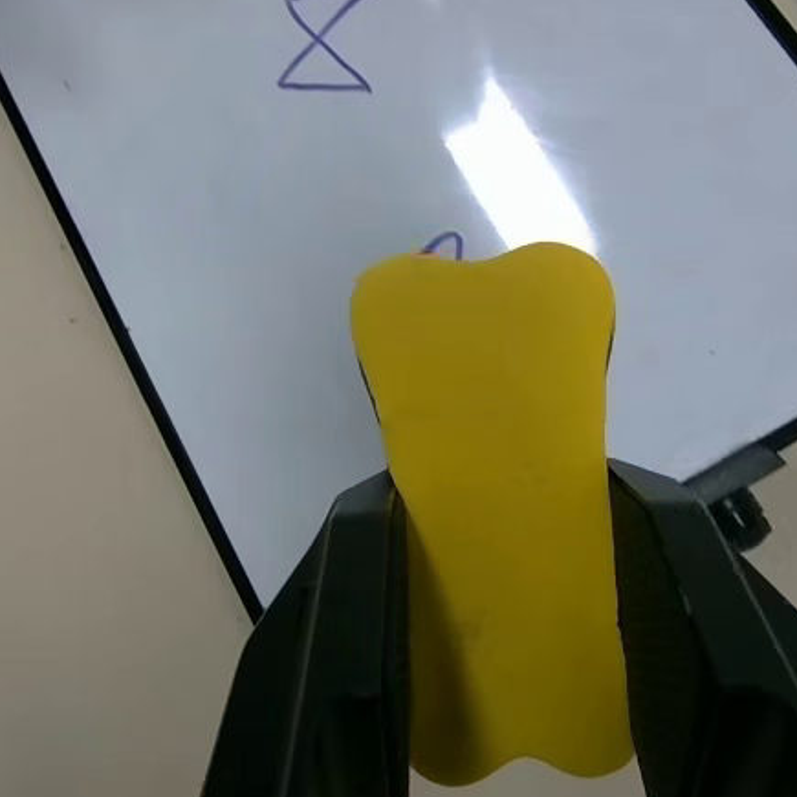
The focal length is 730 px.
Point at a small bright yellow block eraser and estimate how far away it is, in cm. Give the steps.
Pixel: (482, 354)
Edge pixels: (479, 262), (509, 761)
Apparent span = sqrt((509 - 479)**2 + (761 - 262)**2) = 500 px
True span ~ 6.2 cm
Distance = focal length * true span / apparent span = 730 * 6.2 / 500 = 9.1 cm
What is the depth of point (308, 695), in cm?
6.0
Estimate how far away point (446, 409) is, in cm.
9.1
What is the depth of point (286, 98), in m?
0.209
